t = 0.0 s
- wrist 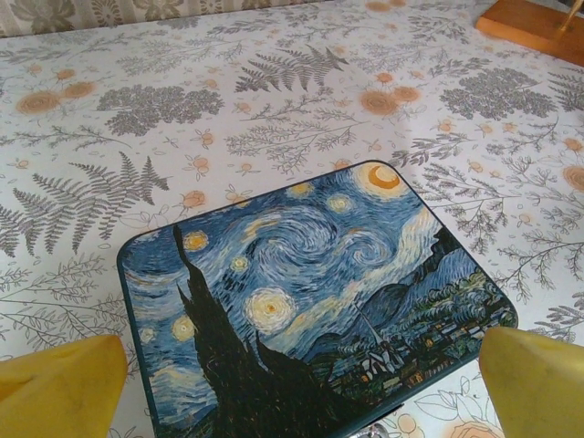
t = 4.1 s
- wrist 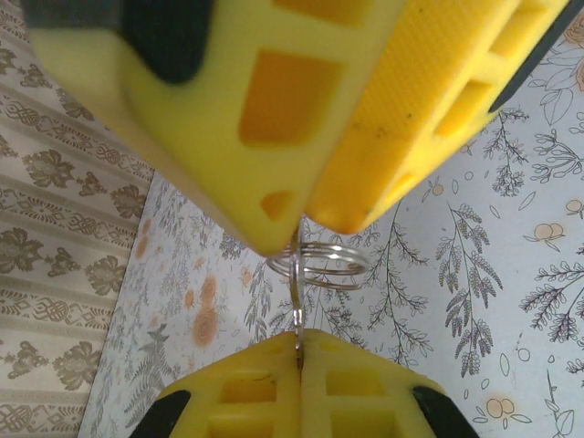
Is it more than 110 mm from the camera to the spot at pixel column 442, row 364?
yes

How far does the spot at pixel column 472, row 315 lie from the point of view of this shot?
Somewhere near 211 mm.

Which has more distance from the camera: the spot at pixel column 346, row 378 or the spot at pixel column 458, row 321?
Looks like the spot at pixel column 458, row 321.

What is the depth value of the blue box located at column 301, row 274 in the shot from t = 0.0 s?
I'd say 181 mm.

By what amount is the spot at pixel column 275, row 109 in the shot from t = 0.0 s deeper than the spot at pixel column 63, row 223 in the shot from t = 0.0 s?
Just about 106 mm.

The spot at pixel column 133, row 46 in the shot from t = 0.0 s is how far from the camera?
Maybe 449 mm.

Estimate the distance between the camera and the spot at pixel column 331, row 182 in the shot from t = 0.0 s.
220 mm.

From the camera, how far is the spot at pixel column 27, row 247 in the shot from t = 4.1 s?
Looks like 524 mm.

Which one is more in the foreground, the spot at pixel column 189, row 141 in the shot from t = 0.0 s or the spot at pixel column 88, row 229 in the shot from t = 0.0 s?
Closer: the spot at pixel column 88, row 229 in the shot from t = 0.0 s

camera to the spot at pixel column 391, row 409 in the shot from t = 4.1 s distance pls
Around 58 mm.

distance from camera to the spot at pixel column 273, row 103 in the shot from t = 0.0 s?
Roughly 393 mm.

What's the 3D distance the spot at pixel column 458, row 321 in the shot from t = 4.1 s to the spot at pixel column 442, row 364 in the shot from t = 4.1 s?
About 27 mm apart.

